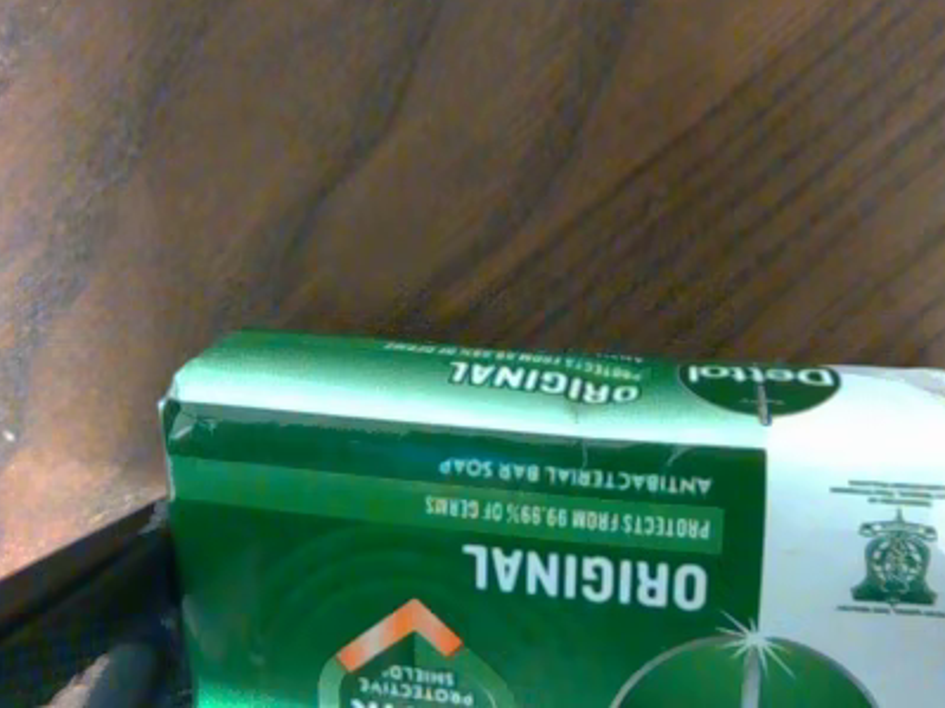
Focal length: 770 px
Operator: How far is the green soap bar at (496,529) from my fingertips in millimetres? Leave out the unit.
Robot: 27
